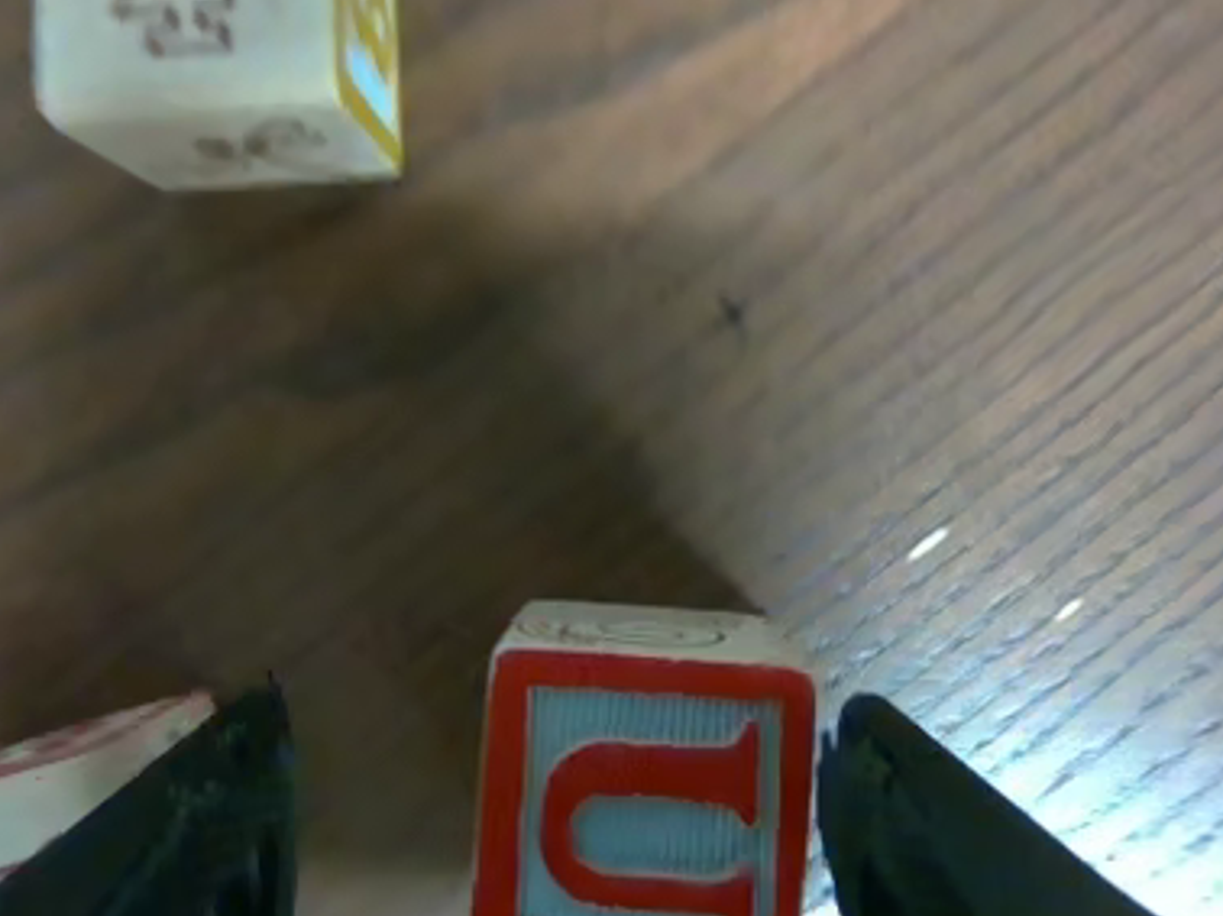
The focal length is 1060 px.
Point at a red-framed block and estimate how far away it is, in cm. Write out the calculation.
Position in the image: (648, 830)
Endpoints: (483, 778), (813, 787)
Size in the image = sqrt((813 - 483)^2 + (787 - 778)^2) = 330 px
Real size ≈ 2.7 cm
Distance from the camera = focal length * real size / size in the image = 1060 * 2.7 / 330 = 8.7 cm
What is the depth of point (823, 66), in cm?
12.8
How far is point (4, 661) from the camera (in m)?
0.128
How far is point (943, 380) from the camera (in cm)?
12.4
